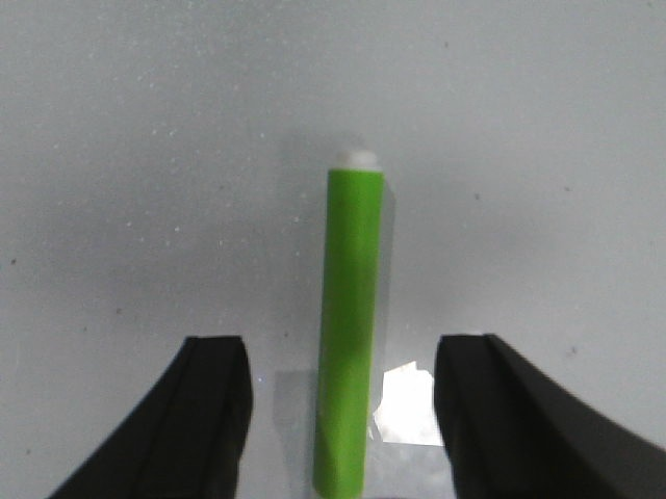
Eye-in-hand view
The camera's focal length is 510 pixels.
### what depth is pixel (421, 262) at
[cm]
15.7 centimetres.

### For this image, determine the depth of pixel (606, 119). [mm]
Approximately 153 millimetres.

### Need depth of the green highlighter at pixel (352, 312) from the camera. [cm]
The depth is 14.5 centimetres.

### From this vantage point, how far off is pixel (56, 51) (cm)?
Around 15.4 centimetres.

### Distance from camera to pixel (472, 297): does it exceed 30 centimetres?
no

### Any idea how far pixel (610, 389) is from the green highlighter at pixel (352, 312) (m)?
About 0.085 metres, straight-line.

